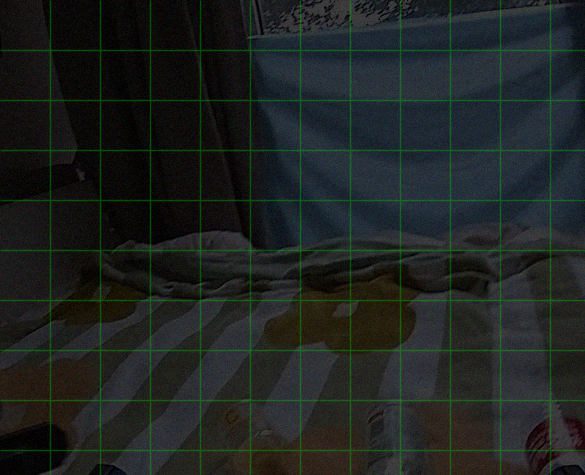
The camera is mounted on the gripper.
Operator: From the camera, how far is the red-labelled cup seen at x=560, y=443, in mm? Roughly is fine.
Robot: 305
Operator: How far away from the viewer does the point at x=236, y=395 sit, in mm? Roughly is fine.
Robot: 605
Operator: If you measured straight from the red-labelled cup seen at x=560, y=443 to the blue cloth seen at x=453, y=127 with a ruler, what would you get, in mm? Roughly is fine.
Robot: 1040
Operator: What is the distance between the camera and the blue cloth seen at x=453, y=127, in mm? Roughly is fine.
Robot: 1216
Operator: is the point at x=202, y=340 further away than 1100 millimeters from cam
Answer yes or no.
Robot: no
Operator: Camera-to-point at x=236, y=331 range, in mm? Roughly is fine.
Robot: 774
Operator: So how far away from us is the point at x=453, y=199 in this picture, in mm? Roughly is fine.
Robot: 1254
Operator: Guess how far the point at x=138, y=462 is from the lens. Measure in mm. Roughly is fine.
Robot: 495
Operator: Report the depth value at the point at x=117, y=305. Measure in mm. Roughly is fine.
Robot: 931
